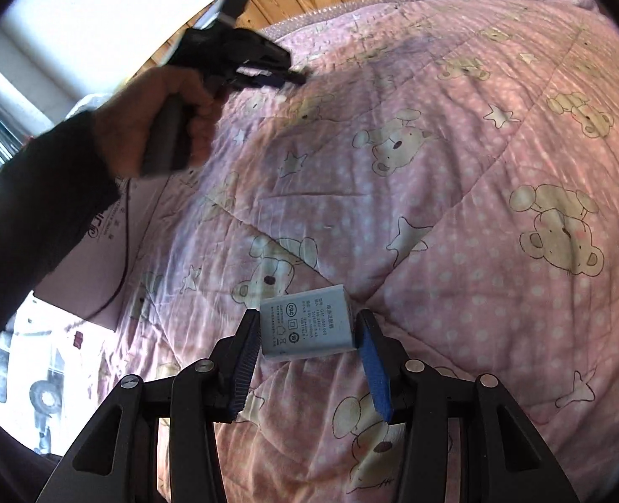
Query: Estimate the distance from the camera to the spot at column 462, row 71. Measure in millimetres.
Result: 167
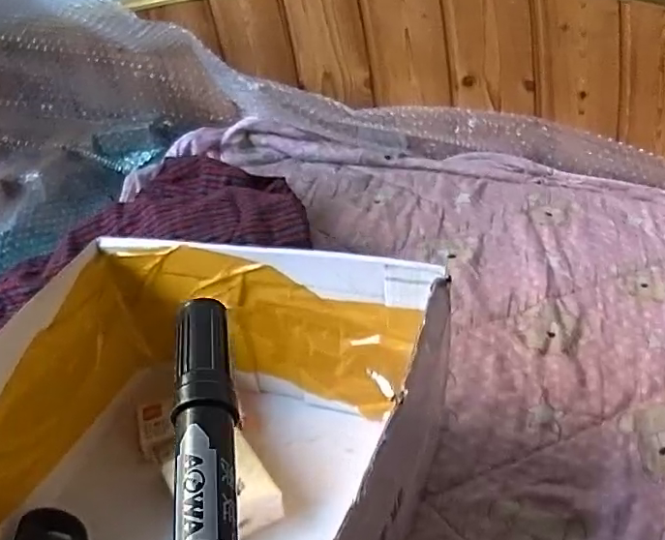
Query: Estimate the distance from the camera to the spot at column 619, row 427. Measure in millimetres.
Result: 353
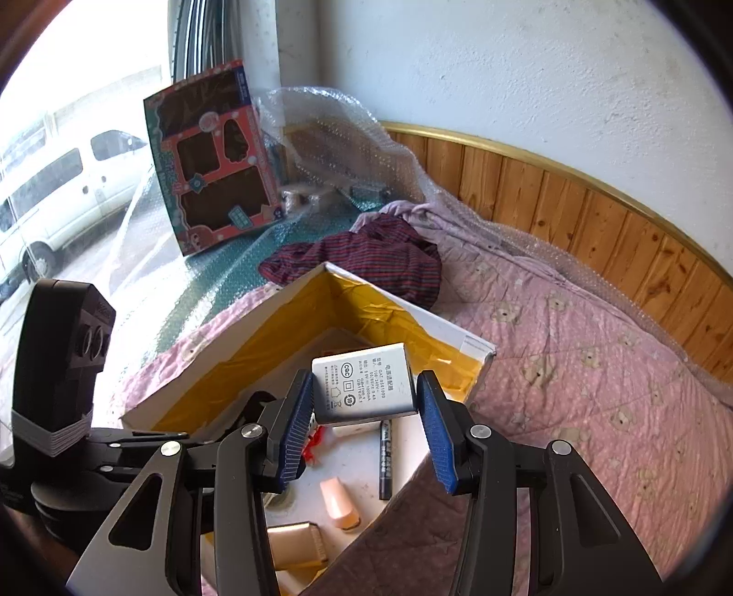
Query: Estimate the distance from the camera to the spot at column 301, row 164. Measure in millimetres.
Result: 701
